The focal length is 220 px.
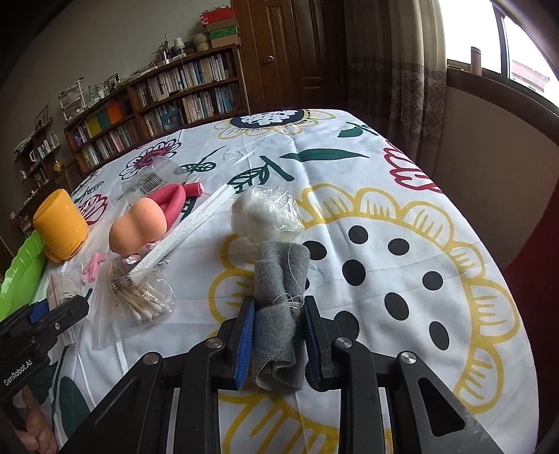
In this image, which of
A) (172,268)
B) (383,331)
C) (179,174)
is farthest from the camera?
(179,174)

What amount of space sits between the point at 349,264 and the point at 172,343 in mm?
133

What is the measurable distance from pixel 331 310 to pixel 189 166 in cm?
27.6

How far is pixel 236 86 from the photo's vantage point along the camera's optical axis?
3.824 feet

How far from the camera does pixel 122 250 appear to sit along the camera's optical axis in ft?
0.457

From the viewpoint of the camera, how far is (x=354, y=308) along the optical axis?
124 mm

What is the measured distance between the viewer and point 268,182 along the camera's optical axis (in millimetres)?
222

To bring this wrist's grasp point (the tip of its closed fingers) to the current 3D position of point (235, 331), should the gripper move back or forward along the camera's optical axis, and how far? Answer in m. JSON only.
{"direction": "back", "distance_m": 0.043}

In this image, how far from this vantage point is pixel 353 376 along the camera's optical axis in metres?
0.058

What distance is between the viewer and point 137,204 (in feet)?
0.472

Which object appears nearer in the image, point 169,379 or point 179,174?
point 169,379

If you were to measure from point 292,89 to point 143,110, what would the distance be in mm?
1156

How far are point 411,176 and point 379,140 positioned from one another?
10.9cm

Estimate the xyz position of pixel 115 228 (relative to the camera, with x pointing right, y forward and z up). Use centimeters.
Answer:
(-13.3, 13.5, 1.4)

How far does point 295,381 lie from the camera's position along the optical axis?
9.3 centimetres

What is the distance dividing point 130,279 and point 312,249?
137 millimetres

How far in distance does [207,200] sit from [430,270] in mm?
201

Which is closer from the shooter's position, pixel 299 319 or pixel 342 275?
pixel 299 319

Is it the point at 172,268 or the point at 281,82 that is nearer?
the point at 172,268

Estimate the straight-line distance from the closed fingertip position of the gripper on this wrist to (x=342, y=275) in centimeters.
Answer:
4.4

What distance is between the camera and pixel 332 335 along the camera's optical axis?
8.8cm

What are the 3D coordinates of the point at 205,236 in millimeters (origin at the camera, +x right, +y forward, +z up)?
(-67, 180, 9)

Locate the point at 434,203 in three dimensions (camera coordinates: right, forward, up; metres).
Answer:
(0.158, 0.177, 0.044)

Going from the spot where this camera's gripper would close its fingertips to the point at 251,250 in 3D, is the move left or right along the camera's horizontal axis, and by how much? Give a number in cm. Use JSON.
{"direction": "left", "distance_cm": 2.4}

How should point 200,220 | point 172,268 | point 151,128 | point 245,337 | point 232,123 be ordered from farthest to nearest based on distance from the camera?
point 151,128, point 232,123, point 200,220, point 172,268, point 245,337

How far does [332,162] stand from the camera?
239 millimetres

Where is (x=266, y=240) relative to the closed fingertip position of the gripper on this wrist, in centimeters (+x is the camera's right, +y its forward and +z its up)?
(-1.0, 0.6, 4.0)
